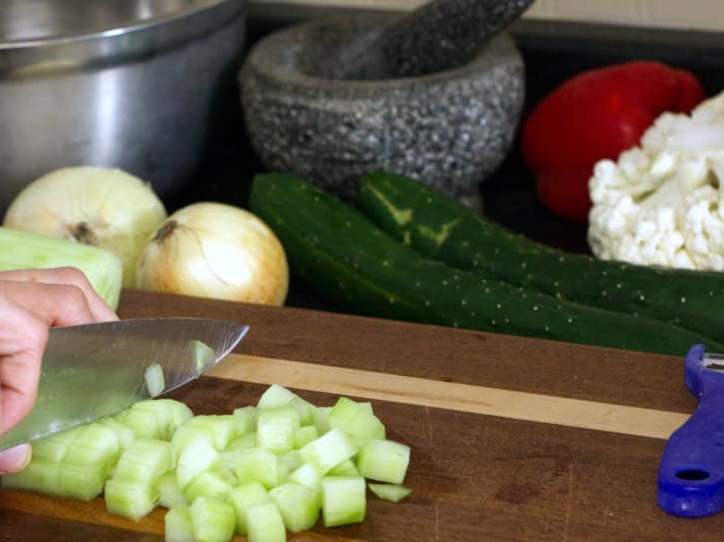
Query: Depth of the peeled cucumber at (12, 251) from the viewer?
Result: 36.7 inches
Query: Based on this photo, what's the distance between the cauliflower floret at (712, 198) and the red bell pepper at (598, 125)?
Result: 4.2 inches
